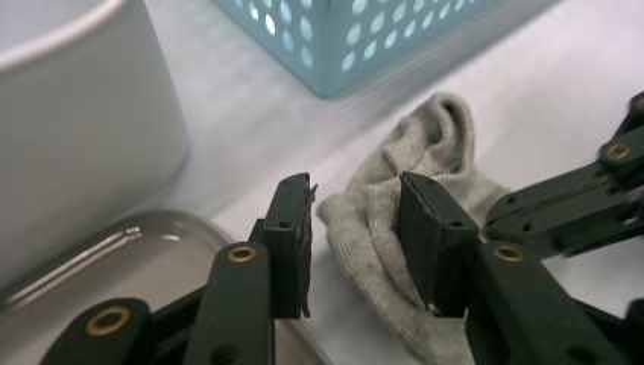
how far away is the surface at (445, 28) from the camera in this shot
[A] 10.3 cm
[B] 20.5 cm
[B] 20.5 cm
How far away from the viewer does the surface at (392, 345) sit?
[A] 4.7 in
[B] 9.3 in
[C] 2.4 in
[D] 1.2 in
[A] 4.7 in
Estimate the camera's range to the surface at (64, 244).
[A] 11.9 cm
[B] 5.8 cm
[A] 11.9 cm
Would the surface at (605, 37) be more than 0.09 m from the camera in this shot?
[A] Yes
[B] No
[A] Yes
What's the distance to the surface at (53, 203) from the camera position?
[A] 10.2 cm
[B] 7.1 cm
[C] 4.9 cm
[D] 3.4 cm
[A] 10.2 cm
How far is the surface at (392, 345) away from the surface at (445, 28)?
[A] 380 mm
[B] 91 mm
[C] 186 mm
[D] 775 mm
[C] 186 mm
